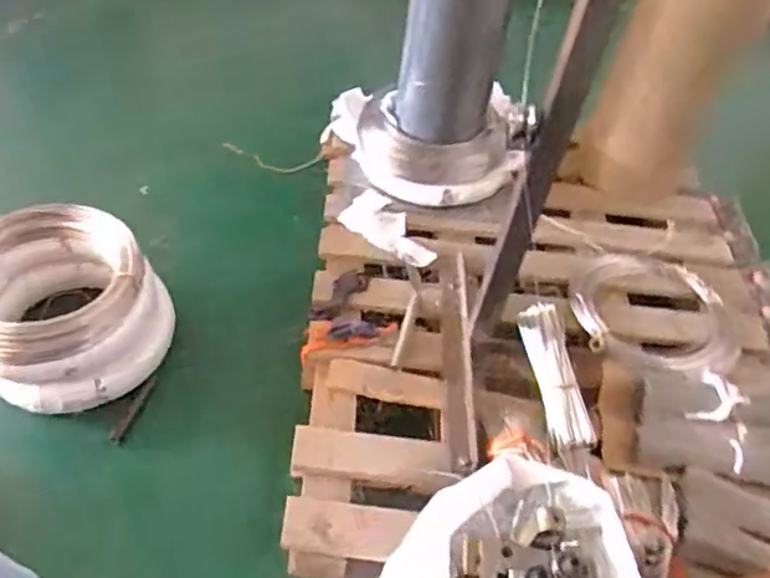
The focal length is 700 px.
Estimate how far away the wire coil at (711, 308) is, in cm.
163.0
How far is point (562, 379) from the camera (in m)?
1.469
